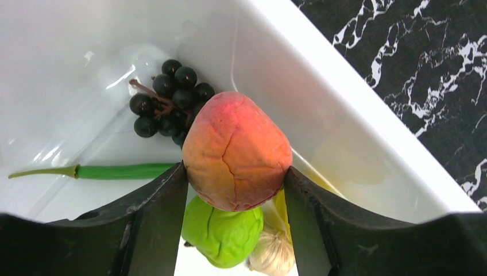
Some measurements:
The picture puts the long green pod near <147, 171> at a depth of two hundred sixteen millimetres.
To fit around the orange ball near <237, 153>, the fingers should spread fifty-eight millimetres.
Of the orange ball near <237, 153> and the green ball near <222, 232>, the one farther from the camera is the green ball.
